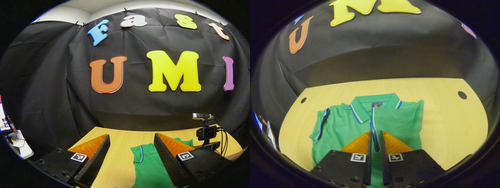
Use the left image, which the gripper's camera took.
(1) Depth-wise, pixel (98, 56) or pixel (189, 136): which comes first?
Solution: Pixel (189, 136)
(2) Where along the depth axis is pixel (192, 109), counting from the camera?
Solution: 39.1 cm
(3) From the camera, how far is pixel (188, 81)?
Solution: 37.8 cm
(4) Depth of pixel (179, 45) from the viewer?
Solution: 36.4 cm
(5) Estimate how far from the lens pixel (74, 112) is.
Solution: 66.2 cm
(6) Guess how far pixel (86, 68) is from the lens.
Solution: 60.8 cm
